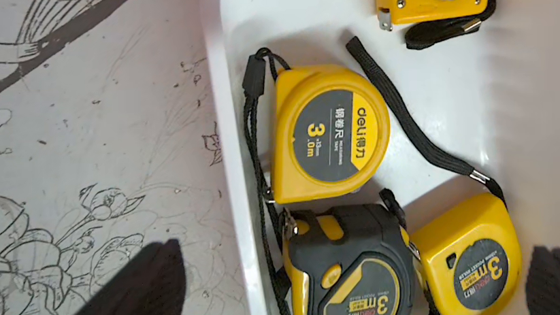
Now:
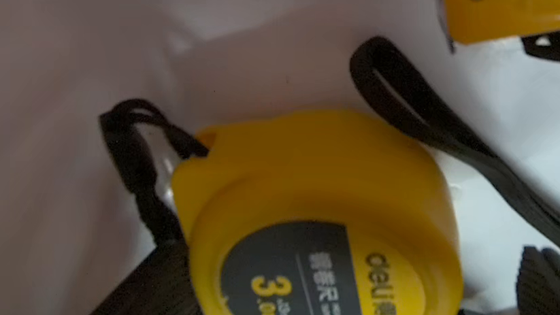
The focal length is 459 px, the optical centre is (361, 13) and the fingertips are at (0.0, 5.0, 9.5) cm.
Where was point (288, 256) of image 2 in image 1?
[326, 110]
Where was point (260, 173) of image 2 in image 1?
[322, 74]
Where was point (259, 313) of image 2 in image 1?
[307, 148]
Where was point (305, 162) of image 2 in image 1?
[338, 70]
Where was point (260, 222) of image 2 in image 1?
[324, 92]
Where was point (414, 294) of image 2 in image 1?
[374, 131]
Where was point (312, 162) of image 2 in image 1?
[341, 70]
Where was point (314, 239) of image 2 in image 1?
[339, 100]
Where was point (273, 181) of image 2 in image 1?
[328, 76]
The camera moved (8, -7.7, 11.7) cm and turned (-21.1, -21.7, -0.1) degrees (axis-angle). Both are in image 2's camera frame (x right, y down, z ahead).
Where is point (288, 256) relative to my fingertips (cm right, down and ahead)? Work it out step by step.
In image 1: (326, 110)
Lens distortion: small
With the camera's turn undone = (326, 110) rotated by (21.1, 21.7, 0.1) degrees = (506, -63)
Disparity in y = -63 - 256 = -319 px
Pixels from centre = -63 - 13 = -76 px
Depth = (focal length * move down - pixels from centre * move ahead) / disparity = (459 * (-7.7) - (-76) * 11.7) / (-319) = (-3534.3 - (-889.2)) / (-319) = -2645.1 / (-319) = 8.3 cm
Right of the camera ~ -1.3 cm
Down from the camera ~ 4.1 cm
From the fingertips = (right, down, depth) - fingertips = (-1.3, 4.1, 8.3) - (0.0, 5.0, 9.5) = (-1.3, -0.9, -1.2) cm
Would the fingertips close on that exact spot? maybe
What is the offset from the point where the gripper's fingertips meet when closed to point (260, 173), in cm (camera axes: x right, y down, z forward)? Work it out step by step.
In image 1: (322, 74)
Lens distortion: small
With the camera's turn undone = (322, 74) rotated by (21.1, 21.7, 0.1) degrees = (503, -101)
Disparity in y = -101 - 173 = -274 px
Pixels from centre = -101 - 13 = -114 px
Depth = (focal length * move down - pixels from centre * move ahead) / disparity = (459 * (-7.7) - (-114) * 11.7) / (-274) = (-3534.3 - (-1333.8)) / (-274) = -2200.5 / (-274) = 8.0 cm
Right of the camera ~ -1.8 cm
Down from the camera ~ 2.6 cm
From the fingertips = (right, down, depth) - fingertips = (-1.8, 2.6, 8.0) - (0.0, 5.0, 9.5) = (-1.8, -2.4, -1.5) cm
Would the fingertips close on that exact spot? no
